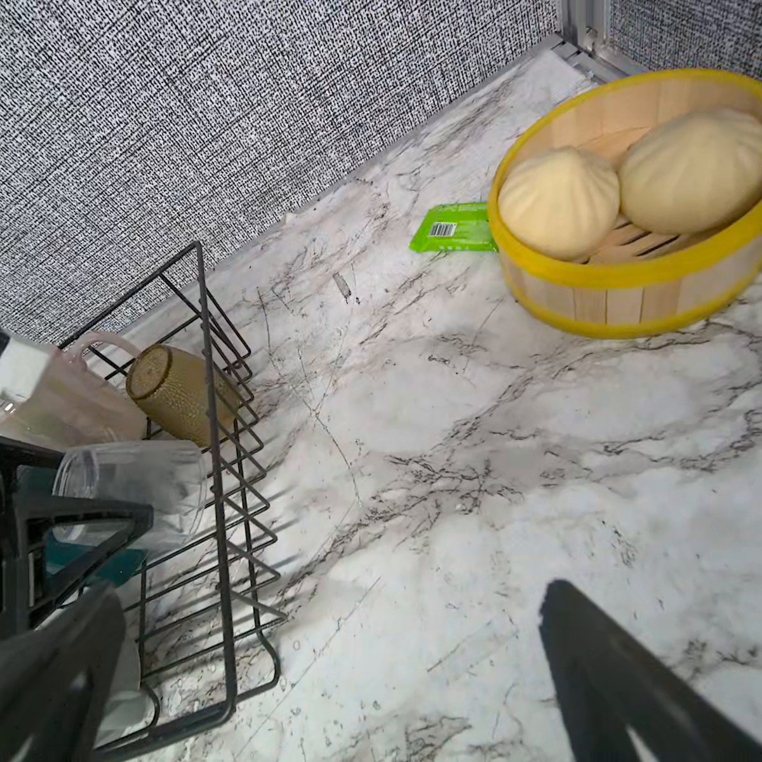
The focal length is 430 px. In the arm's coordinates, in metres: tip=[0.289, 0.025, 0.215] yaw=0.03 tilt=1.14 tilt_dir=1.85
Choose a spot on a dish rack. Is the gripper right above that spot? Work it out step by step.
Dish rack: pixel (204, 623)
Where the gripper would land: (504, 662)
Error right in the picture ≈ -0.226 m
Error up in the picture ≈ 0.029 m
Picture right, in the arm's axes = (cos(yaw), sin(yaw)) = (cos(0.03), sin(0.03)) = (1.000, 0.030)
Picture up, in the arm's axes = (-sin(yaw), cos(yaw)) = (-0.030, 1.000)
Move = error right × picture right + error up × picture up = -0.226 × (1.000, 0.030) + 0.029 × (-0.030, 1.000) = (-0.227, 0.022) m
Goal = tip + move = (0.289, 0.025) + (-0.227, 0.022) = (0.062, 0.047) m
Distance to move = √((-0.227)² + 0.022²) = 0.228 m
Lined up (within 0.02 m)? 0.228 ≥ 0.02, so no
